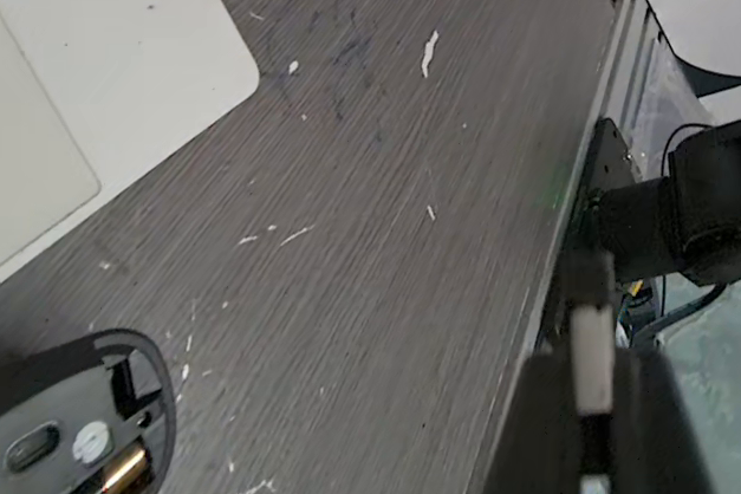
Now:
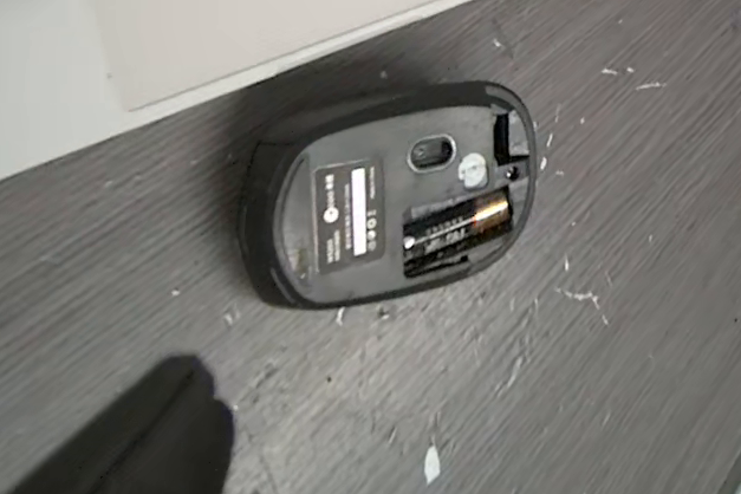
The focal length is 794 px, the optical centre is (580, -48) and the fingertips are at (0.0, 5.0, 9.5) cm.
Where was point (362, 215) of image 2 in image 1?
out of view
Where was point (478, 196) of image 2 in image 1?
[104, 465]
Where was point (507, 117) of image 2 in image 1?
[127, 362]
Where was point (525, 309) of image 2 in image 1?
out of view
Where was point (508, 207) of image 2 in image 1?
[145, 455]
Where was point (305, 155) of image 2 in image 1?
out of view
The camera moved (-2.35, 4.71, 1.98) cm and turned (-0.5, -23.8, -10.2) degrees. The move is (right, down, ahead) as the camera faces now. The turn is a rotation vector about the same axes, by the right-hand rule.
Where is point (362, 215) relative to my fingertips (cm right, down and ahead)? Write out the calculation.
Same point in image 1: out of view, so can't triangulate
Depth: about 22.9 cm
Right of the camera: about -6.3 cm
Down from the camera: about 7.1 cm
From the fingertips = (right, down, depth) - fingertips = (-6.3, 7.1, 22.9) - (0.0, 5.0, 9.5) = (-6.3, 2.1, 13.4) cm
Between the fingers? no
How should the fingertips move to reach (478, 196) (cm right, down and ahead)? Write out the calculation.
Same point in image 1: (104, 465)
Lens distortion: small, but non-square pixels can throw off triangulation
Depth: about 25.4 cm
Right of the camera: about -3.3 cm
Down from the camera: about 7.3 cm
From the fingertips = (right, down, depth) - fingertips = (-3.3, 7.3, 25.4) - (0.0, 5.0, 9.5) = (-3.3, 2.3, 15.9) cm
Between the fingers? no
